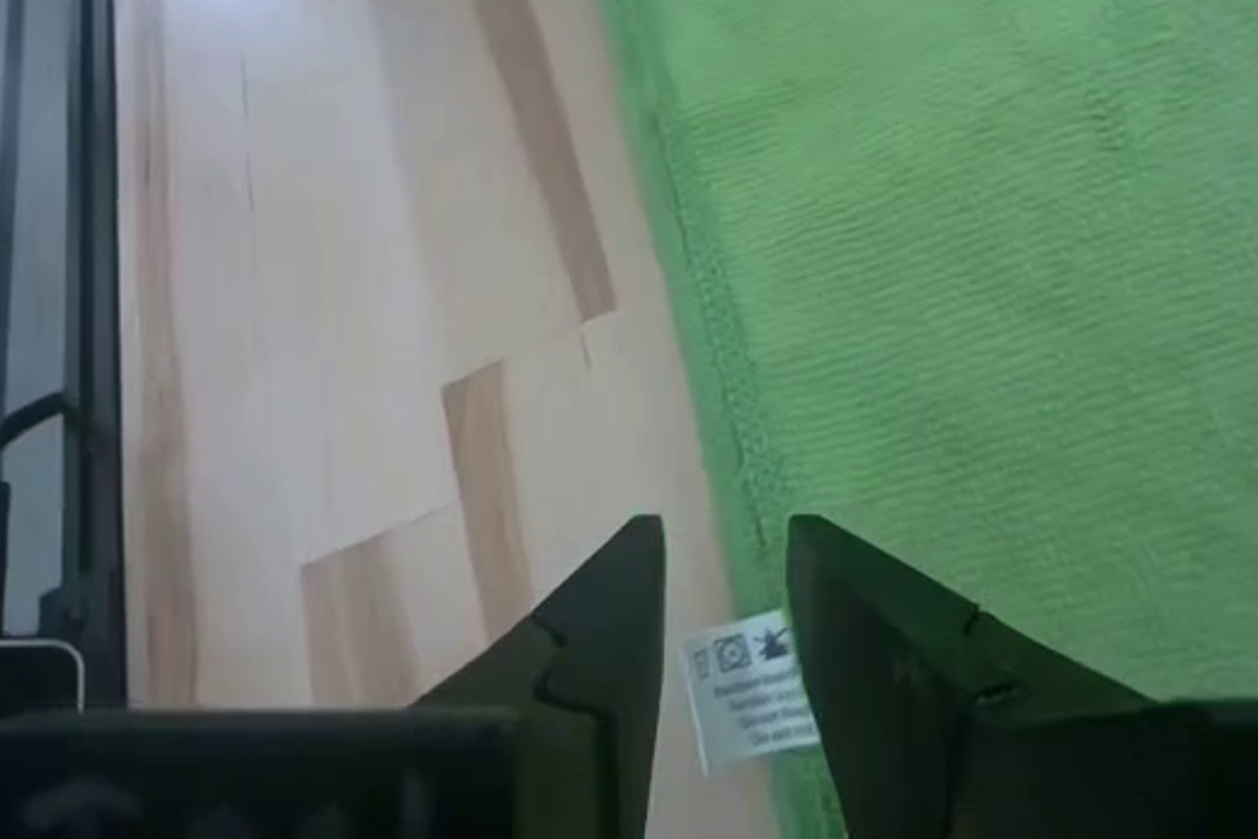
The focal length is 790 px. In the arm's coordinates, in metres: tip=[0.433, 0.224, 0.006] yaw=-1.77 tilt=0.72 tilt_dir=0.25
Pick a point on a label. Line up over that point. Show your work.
Label: pixel (738, 670)
Where the gripper would land: (770, 555)
Offset right in the picture ≈ -0.006 m
Offset up in the picture ≈ -0.019 m
Picture right, in the arm's axes = (cos(yaw), sin(yaw)) = (cos(-1.77), sin(-1.77)) = (-0.198, -0.980)
Picture up, in the arm's axes = (-sin(yaw), cos(yaw)) = (0.980, -0.198)
Move = offset right × picture right + offset up × picture up = -0.006 × (-0.198, -0.980) + (-0.019) × (0.980, -0.198) = (-0.017, 0.010) m
New position = tip + move = (0.433, 0.224) + (-0.017, 0.010) = (0.416, 0.234) m
Length of the move = √((-0.017)² + 0.010²) = 0.01972 m
Lined up before the move (within 0.02 m)? 0.01972 < 0.02, so yes
